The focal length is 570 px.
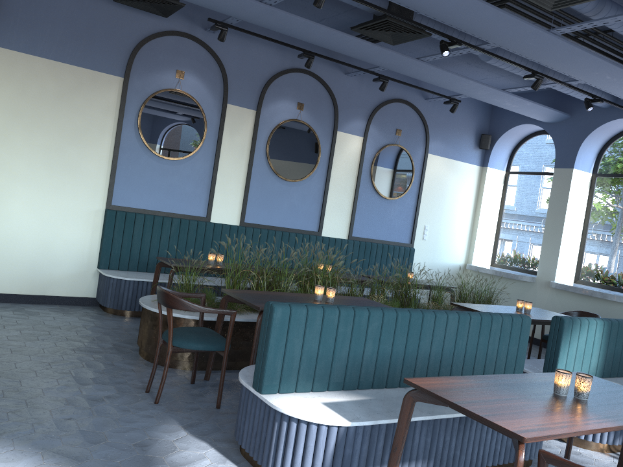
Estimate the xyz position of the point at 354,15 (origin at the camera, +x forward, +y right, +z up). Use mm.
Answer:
(6938, 517, 2639)

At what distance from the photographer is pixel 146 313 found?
4.97 metres

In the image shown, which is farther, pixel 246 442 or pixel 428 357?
pixel 428 357

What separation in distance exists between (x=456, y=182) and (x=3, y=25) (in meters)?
6.83

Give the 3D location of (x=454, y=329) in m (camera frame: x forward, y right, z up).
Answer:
(3.85, 0.96, -0.64)

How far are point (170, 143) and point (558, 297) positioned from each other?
232 inches

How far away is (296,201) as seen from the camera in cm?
803

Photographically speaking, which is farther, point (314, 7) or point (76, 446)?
point (314, 7)

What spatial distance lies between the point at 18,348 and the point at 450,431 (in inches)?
139

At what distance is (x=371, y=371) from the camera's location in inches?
138

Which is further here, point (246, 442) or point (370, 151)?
point (370, 151)

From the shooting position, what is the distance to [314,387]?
3.30m

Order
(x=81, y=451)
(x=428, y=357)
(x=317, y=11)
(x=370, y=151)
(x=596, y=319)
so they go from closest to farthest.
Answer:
(x=81, y=451) < (x=428, y=357) < (x=596, y=319) < (x=317, y=11) < (x=370, y=151)

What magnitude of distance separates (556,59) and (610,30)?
89cm

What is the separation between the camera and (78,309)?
6430mm

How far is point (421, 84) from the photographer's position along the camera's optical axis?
29.4 feet

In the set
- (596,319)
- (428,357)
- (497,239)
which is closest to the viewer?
(428,357)

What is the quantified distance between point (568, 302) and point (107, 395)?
667cm

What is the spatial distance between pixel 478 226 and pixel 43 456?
8159mm

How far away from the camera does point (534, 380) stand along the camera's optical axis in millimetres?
3098

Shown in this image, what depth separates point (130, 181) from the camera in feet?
22.3

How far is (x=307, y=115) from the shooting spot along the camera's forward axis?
314 inches

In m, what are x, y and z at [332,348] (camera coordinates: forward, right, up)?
(3.33, 0.12, -0.67)
